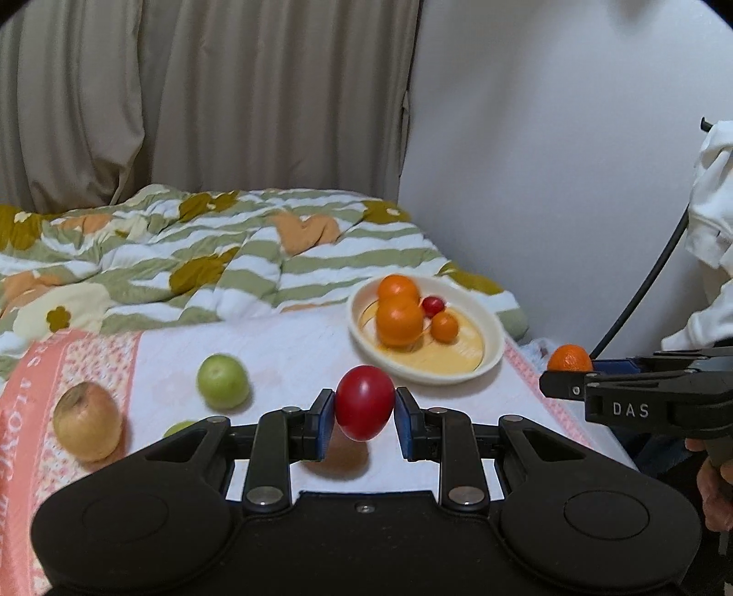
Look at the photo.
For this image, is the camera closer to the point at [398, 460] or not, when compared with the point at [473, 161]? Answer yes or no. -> yes
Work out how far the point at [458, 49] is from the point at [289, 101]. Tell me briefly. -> Estimated: 69.4 cm.
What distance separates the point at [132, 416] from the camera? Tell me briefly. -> Roughly 27.1 cm.
